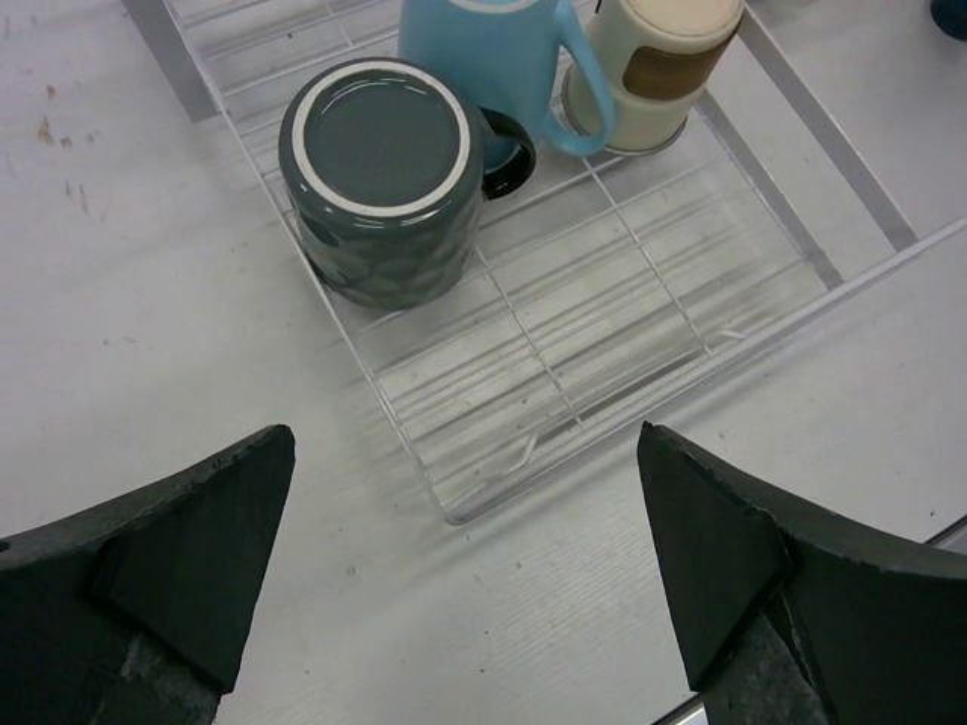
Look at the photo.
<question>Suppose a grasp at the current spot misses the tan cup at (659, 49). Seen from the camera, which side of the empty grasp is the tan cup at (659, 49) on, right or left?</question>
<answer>right</answer>
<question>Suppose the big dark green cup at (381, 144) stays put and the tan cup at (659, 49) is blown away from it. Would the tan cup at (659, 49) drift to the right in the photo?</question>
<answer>yes</answer>
